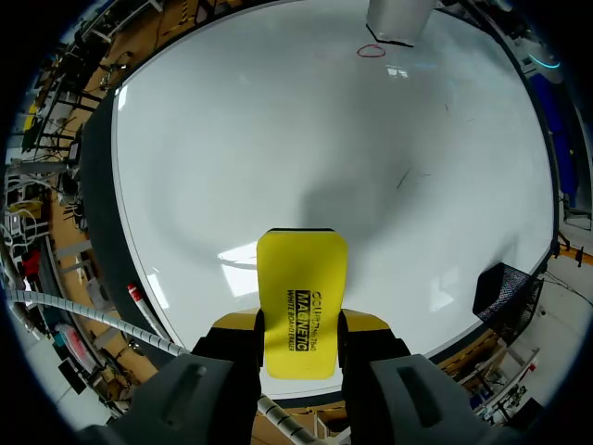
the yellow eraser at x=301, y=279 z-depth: 9.4 centimetres
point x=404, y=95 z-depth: 15.8 centimetres
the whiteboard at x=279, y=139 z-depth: 17.1 centimetres
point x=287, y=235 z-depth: 9.3 centimetres
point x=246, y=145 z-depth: 17.3 centimetres
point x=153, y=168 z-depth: 17.8 centimetres
